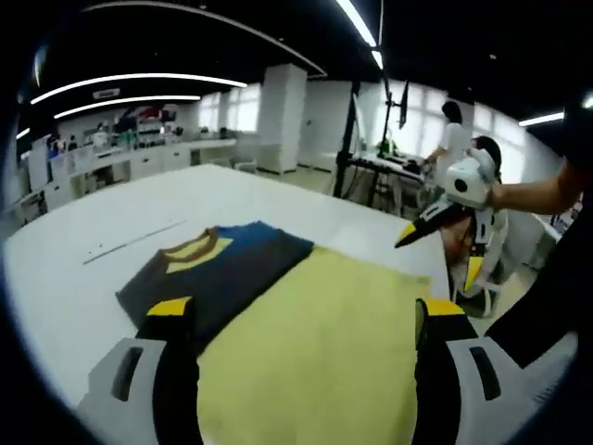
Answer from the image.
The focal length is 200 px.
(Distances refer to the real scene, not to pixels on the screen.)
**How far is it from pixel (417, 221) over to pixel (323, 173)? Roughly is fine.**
Just about 459 centimeters.

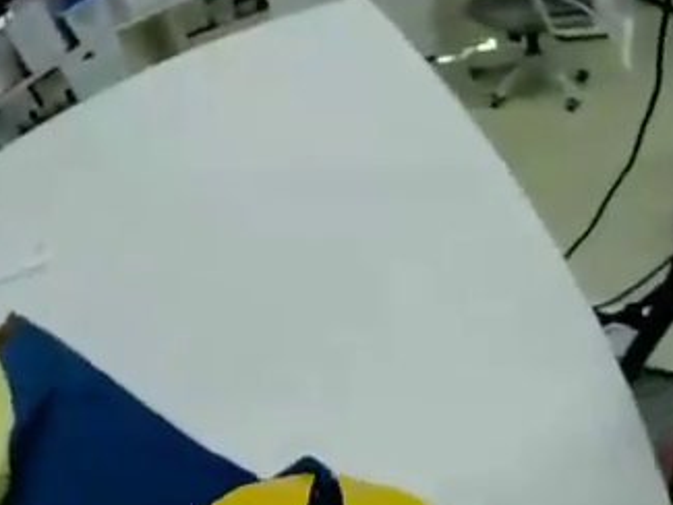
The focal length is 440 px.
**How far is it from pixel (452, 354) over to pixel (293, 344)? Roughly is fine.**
Just about 10 centimeters.

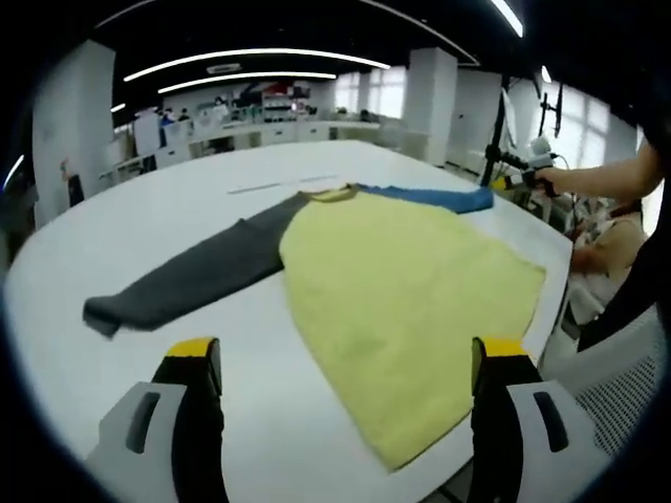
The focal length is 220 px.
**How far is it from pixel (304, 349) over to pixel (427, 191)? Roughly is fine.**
Just about 47 centimeters.

